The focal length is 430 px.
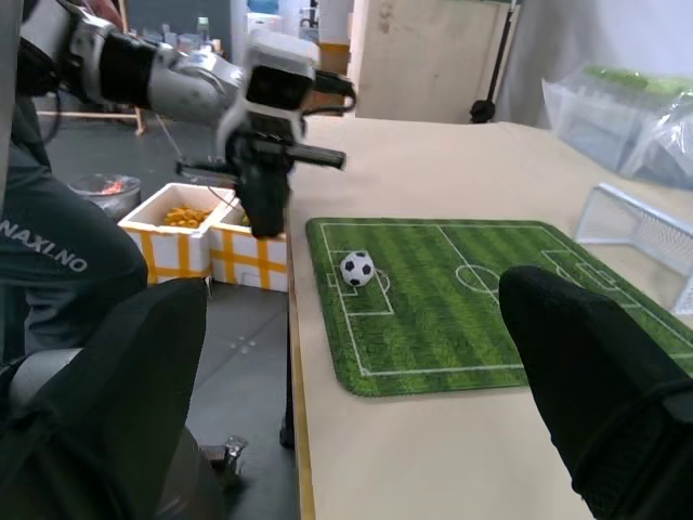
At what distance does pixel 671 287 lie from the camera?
332 millimetres

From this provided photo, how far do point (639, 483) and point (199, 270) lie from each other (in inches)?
62.26

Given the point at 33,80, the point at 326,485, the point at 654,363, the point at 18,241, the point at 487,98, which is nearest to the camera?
the point at 654,363

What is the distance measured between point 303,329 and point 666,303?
266 millimetres

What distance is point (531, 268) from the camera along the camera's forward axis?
0.309 feet

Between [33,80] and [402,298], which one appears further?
[33,80]

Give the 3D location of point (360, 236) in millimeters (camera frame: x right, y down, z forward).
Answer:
(15, -18, 360)

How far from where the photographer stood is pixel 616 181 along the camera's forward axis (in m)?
0.60

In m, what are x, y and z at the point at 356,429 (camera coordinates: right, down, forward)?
(0.007, 0.078, 0.194)

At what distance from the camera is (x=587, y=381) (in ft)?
0.23

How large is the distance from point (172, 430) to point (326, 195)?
1.207 feet

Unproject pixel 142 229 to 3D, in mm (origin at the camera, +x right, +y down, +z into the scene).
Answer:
(-687, -99, 1461)

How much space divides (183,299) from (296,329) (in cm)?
16.6

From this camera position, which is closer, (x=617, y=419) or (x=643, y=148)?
(x=617, y=419)

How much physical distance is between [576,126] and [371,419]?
2.397 ft

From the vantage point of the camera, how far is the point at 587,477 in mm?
71

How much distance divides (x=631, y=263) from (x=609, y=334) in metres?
0.36

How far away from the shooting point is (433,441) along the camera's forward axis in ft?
0.63

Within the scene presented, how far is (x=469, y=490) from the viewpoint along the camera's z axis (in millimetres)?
171

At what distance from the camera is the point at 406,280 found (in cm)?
30.7

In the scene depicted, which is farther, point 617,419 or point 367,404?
point 367,404

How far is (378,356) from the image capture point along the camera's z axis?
0.23 m

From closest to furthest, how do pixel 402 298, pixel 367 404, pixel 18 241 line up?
pixel 367 404 < pixel 402 298 < pixel 18 241
